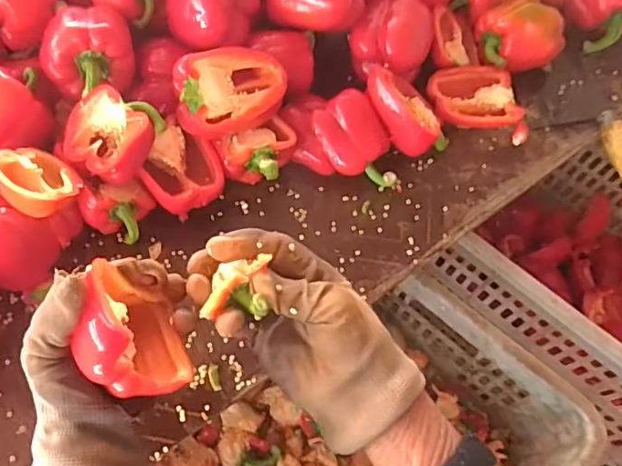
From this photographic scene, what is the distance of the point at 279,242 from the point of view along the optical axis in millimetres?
356

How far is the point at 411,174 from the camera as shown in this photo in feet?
1.950

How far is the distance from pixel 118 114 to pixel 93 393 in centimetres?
27.4

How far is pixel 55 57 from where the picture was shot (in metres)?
0.491

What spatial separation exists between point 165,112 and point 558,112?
43.2 centimetres

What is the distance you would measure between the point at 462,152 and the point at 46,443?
497 millimetres

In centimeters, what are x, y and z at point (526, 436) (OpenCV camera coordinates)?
(24.9, 24.1, 68.5)

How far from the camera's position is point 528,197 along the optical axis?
88.0 centimetres

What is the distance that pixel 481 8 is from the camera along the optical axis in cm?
65.2

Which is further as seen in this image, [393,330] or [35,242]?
[393,330]

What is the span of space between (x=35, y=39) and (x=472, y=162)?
19.58 inches

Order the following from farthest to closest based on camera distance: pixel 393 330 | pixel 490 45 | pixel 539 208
pixel 539 208, pixel 393 330, pixel 490 45

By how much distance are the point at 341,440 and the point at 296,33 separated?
0.418m

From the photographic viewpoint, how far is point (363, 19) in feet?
1.939

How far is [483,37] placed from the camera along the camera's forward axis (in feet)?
2.098

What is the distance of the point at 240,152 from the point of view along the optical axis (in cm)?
53.2

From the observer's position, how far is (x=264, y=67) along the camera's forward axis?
21.26 inches

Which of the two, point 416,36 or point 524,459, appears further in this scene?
point 524,459

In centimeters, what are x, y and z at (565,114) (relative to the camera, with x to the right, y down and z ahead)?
(27.3, -13.2, 63.4)

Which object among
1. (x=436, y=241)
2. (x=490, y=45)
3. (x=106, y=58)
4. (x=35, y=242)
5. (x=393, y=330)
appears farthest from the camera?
(x=393, y=330)

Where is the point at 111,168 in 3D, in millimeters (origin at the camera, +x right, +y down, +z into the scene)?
(-185, -60, 470)

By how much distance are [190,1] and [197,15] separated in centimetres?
1.6

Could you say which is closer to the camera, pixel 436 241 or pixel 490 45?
pixel 436 241
